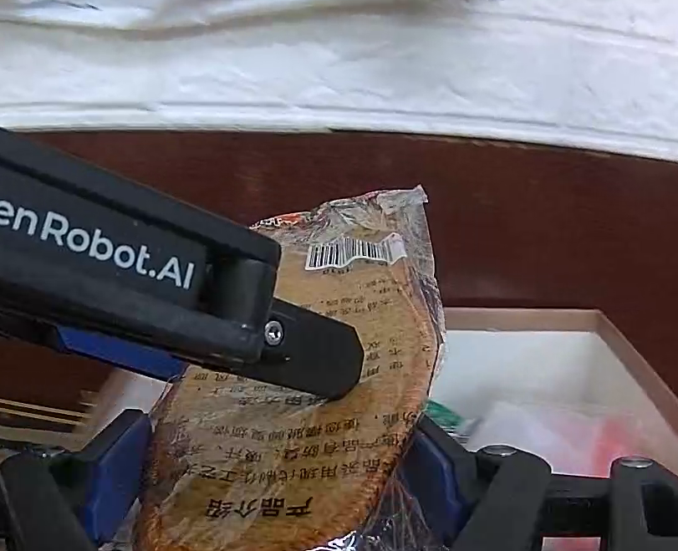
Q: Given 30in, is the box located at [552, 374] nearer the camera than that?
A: Yes.
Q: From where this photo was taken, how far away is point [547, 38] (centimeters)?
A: ~40.7cm.
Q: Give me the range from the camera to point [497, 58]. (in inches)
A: ~16.2in.
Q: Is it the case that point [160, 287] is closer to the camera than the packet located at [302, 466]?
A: Yes.
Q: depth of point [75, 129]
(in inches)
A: ~15.8in.
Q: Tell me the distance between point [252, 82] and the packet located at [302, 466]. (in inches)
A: ~13.7in.
